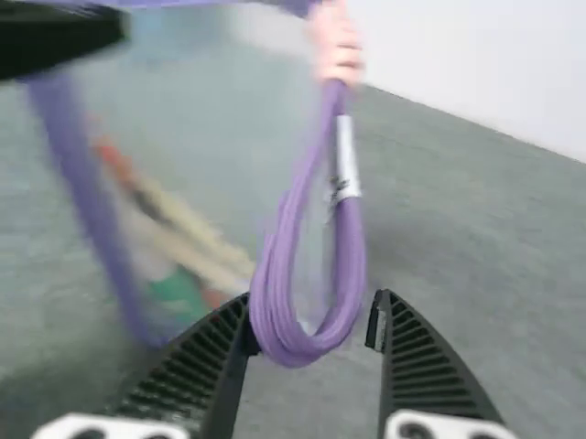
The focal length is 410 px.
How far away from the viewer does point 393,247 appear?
338mm

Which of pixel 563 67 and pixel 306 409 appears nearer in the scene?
pixel 306 409

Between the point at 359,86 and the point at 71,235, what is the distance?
1.175ft

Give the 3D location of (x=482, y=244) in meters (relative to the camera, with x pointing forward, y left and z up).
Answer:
(0.346, -0.150, -0.020)

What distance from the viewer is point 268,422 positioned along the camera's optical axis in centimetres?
24.3

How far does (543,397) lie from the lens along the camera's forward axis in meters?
0.260

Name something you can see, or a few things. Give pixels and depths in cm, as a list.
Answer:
- strap [279, 320]: 10.2 cm

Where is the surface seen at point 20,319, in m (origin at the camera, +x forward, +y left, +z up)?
(0.279, 0.190, -0.067)

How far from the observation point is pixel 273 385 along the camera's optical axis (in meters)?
0.259

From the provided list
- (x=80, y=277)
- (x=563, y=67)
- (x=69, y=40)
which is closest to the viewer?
(x=69, y=40)

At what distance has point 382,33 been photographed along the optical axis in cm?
47.4

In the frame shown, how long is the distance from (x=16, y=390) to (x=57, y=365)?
0.025 m

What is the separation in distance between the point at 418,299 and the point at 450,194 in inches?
4.96

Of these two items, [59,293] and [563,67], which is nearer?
[59,293]

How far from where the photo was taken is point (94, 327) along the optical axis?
0.278m

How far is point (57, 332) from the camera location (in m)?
0.275

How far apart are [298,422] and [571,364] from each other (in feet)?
0.612

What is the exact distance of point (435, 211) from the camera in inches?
14.53
